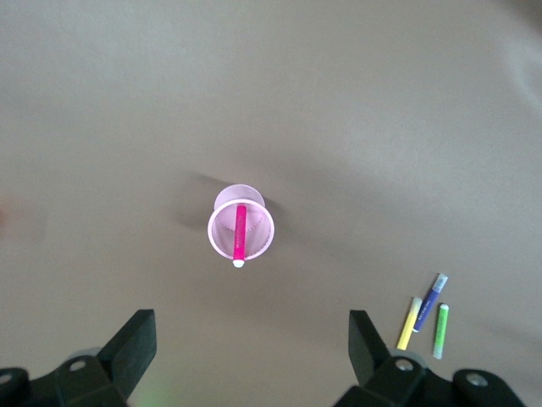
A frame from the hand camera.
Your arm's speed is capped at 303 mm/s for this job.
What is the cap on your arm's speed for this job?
My arm's speed is capped at 303 mm/s.

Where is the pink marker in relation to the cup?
The pink marker is inside the cup.

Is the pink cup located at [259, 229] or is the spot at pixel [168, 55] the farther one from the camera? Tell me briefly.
The pink cup located at [259, 229], by depth.

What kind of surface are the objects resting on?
A plain, smooth greyish-beige surface

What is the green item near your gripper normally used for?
Drawing or colouring

